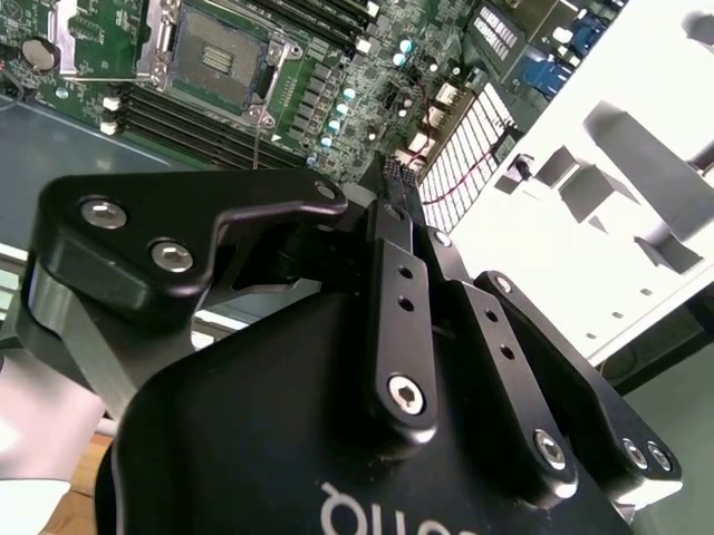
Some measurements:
What's farther from the viewpoint: the point at x=515, y=410 or the point at x=537, y=59?
(A) the point at x=537, y=59 (B) the point at x=515, y=410
A
What's farther from the viewpoint: the point at x=402, y=330 or the point at x=618, y=152?
(A) the point at x=618, y=152 (B) the point at x=402, y=330
A
What's farther from the viewpoint: the point at x=36, y=425 or the point at x=650, y=476?
(A) the point at x=650, y=476 (B) the point at x=36, y=425
B
camera to the point at x=376, y=456 distance pls
(A) 2.6 inches (B) 1.3 inches
A
For the log: distance between the point at x=515, y=410 and the point at x=650, y=476?
(A) 1.4 inches (B) 2.8 inches
A
